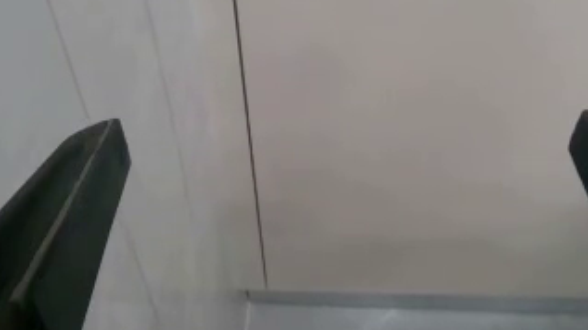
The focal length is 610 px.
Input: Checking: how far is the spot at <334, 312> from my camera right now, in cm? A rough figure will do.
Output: approximately 76cm
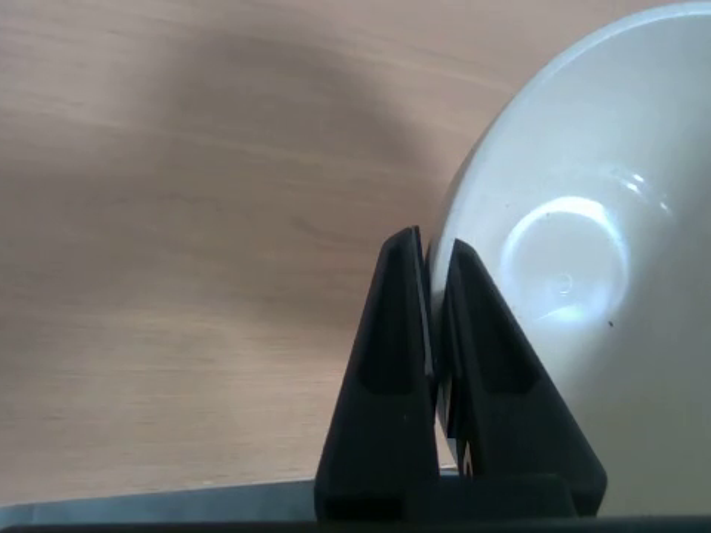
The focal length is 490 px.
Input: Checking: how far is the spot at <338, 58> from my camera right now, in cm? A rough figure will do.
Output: approximately 28cm
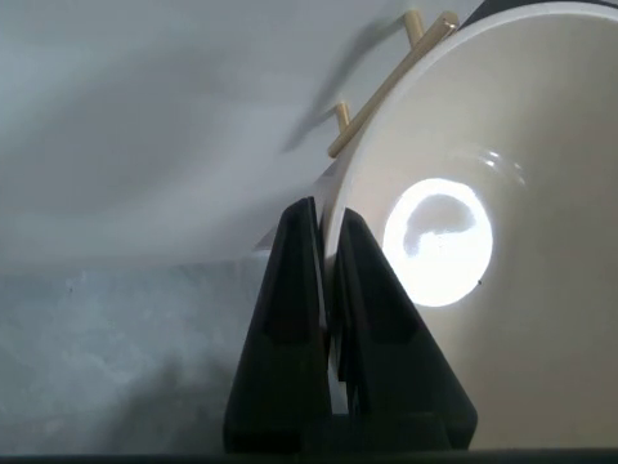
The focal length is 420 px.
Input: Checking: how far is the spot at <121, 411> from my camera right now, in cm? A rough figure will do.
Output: approximately 65cm
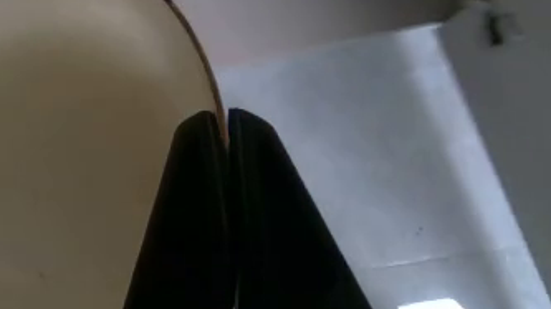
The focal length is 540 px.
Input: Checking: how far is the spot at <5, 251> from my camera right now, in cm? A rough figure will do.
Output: approximately 17cm
